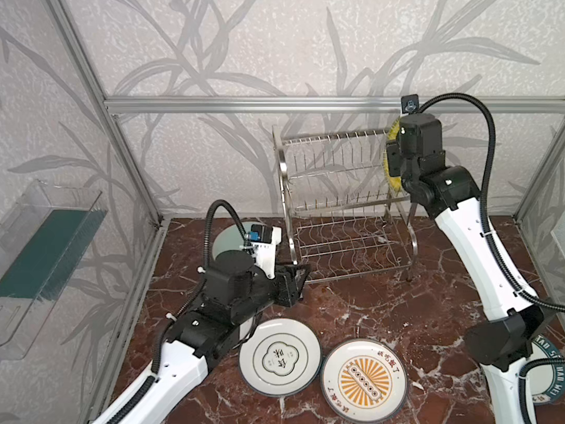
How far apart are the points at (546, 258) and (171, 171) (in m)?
1.166
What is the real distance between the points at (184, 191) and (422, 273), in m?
0.774
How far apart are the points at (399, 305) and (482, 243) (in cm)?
49.3
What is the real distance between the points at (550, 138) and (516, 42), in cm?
31.7
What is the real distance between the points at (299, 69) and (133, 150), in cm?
52.3
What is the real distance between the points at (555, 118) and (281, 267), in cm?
86.8
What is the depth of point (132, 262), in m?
1.155
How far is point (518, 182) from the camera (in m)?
1.195
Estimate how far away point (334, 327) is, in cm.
98.7
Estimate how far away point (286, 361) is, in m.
0.922
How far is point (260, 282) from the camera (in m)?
0.649
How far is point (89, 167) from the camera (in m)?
0.942
